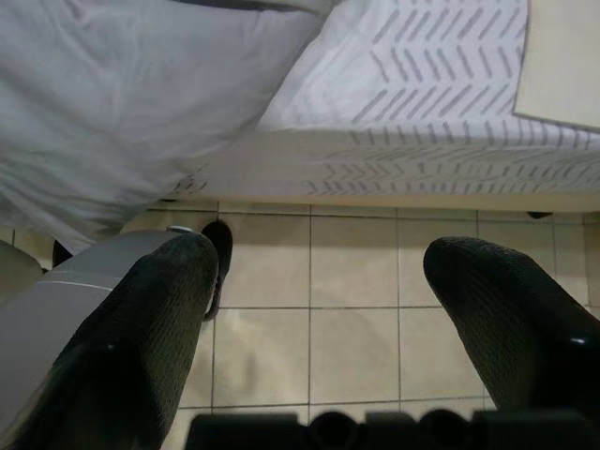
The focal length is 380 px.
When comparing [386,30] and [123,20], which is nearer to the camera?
[123,20]

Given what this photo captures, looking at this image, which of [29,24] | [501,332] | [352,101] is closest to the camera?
[501,332]

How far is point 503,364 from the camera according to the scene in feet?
0.24

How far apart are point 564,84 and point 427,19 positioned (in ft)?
0.50

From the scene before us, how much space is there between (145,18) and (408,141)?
0.806 ft

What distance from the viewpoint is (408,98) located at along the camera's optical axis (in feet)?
1.14

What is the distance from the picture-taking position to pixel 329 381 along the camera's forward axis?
0.76m

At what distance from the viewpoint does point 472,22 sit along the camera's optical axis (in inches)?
14.04

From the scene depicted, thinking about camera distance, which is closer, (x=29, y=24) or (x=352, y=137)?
(x=29, y=24)

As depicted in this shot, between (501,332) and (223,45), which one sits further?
(223,45)

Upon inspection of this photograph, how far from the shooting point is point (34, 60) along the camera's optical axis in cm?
24.0

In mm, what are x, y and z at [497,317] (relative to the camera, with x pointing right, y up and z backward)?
(38, -18, -73)

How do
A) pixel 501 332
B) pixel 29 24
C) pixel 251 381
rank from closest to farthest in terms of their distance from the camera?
pixel 501 332
pixel 29 24
pixel 251 381

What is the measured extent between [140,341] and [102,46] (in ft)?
0.84

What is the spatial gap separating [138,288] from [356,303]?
2.415ft

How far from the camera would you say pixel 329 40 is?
0.33 meters

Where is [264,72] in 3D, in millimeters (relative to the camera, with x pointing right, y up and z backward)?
(-27, 114, -291)

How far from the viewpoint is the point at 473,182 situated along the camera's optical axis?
49.1cm

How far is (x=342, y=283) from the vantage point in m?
0.77

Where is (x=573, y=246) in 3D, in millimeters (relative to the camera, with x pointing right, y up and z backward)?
(631, -57, -880)

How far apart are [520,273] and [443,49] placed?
33.9 centimetres

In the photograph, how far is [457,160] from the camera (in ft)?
1.37

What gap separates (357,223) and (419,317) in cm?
23.7
